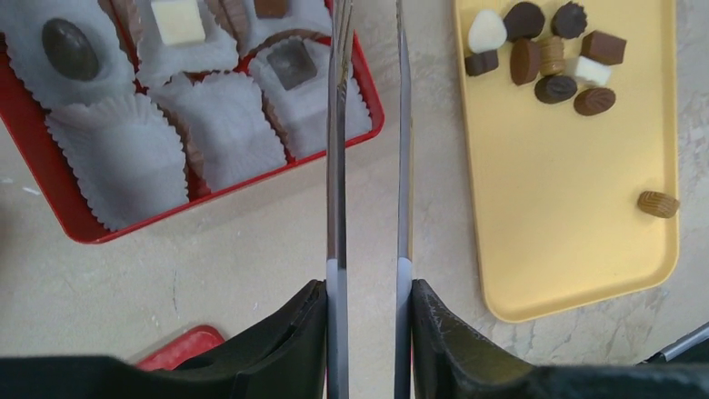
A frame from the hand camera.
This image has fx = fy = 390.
**In this gripper-camera view, which is closer to the fingertips: the brown chocolate located at (603, 47) or the chocolate group located at (71, 54)?**
chocolate group

**In camera-relative terms, what left/right, up/down and forward/back movement carries the red box located at (23, 114) to the position of the yellow tray located at (574, 250)? Answer in m. A rough figure will do. Use signs: + is left and up and forward.**
-0.39, -0.09, 0.15

